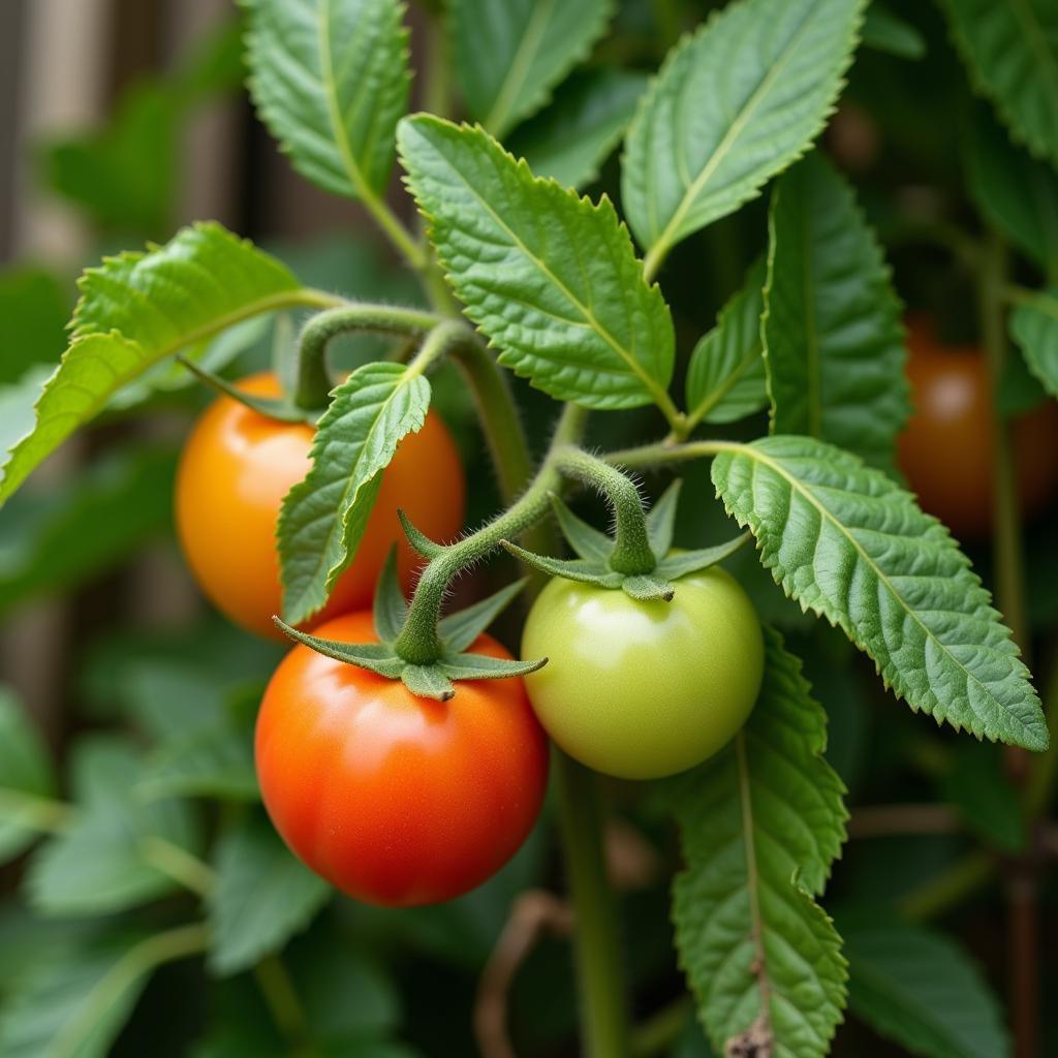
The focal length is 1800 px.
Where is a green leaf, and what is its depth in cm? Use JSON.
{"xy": [883, 582], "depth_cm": 37.6}
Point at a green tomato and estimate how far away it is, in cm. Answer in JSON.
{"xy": [645, 672], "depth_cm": 37.0}
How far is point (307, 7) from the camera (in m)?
0.470
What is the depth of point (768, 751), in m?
0.407
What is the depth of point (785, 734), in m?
0.402
